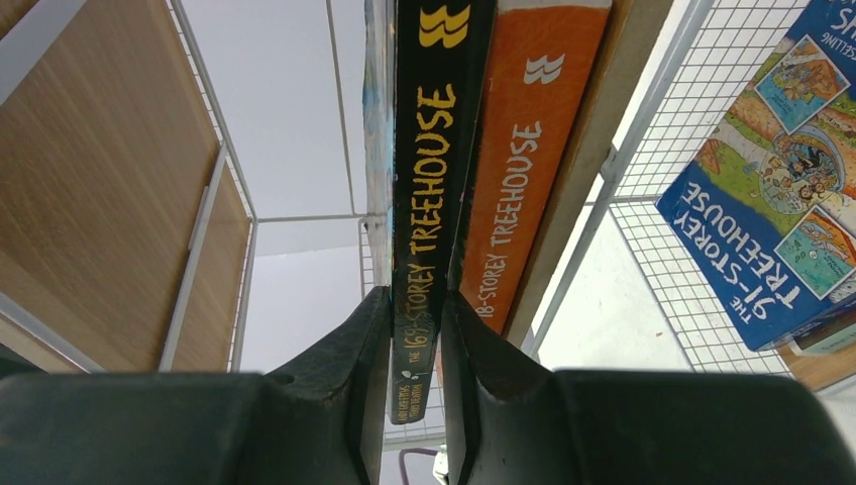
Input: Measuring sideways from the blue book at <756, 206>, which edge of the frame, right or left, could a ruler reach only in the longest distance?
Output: left
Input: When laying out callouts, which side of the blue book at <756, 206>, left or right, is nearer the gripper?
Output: left
